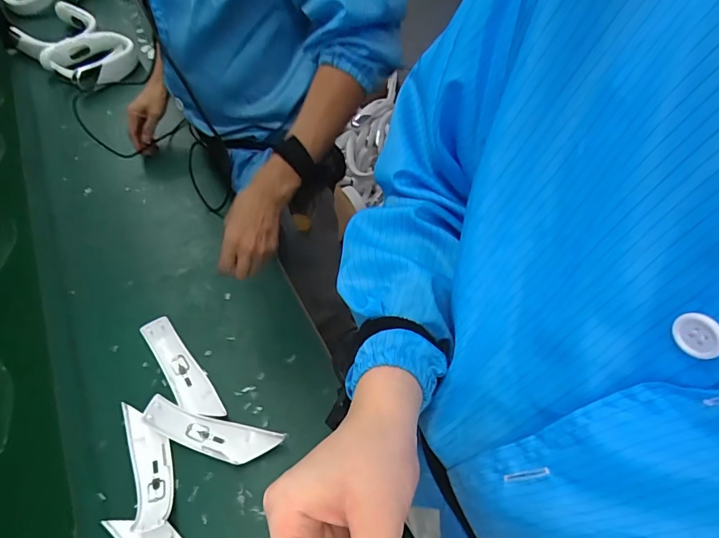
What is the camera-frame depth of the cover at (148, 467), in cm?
58.7
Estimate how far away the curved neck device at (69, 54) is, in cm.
118.0
